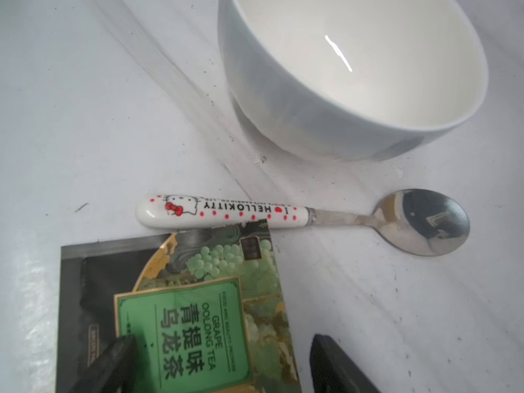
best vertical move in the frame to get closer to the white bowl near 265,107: up
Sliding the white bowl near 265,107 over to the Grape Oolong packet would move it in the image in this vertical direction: down.
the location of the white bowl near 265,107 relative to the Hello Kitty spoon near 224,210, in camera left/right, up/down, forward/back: 0.6 inches right, 1.5 inches up and 0.7 inches back
